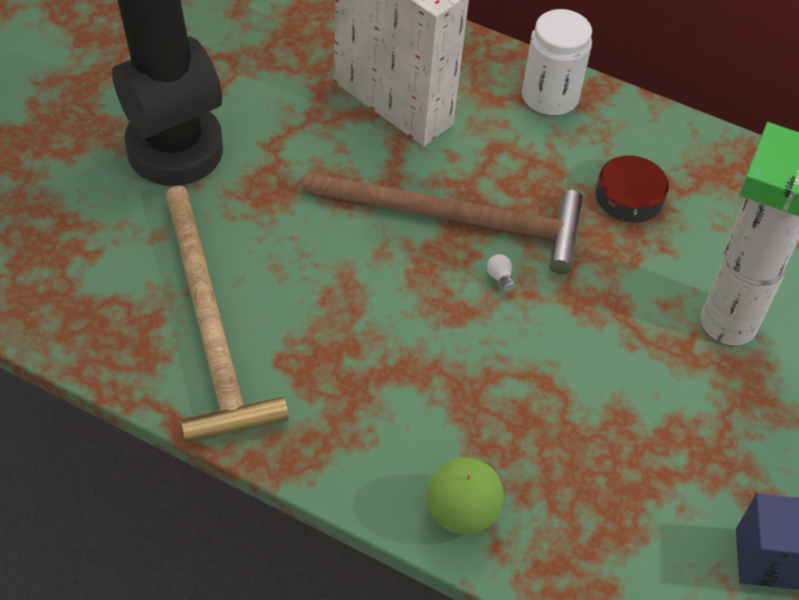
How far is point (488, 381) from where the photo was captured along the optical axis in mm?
1430

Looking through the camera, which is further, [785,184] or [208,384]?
[208,384]

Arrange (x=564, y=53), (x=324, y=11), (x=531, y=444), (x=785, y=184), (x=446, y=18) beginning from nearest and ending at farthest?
(x=785, y=184) → (x=531, y=444) → (x=446, y=18) → (x=564, y=53) → (x=324, y=11)

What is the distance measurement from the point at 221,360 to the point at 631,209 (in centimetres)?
52.2

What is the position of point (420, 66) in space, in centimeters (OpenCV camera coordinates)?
(2.4, -27.6, 153.8)

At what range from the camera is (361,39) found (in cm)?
159.1

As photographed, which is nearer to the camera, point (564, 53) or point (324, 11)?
point (564, 53)

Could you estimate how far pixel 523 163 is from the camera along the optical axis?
162.5 centimetres

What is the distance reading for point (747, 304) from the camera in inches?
55.44

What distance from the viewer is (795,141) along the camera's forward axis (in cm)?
129.1

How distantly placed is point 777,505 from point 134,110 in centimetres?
82.5

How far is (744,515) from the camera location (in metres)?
1.309

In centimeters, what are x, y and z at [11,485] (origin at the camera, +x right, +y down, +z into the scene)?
(-67.8, 32.4, 227.1)

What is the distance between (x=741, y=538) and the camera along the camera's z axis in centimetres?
131.2

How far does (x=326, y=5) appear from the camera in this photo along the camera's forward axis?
1.779 m

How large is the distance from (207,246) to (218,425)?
259mm

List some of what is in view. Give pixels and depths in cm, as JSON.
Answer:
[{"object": "bulb", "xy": [501, 270], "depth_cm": 149.3}, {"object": "hammer", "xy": [465, 212], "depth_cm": 154.3}]

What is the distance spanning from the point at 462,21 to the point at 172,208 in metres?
0.402
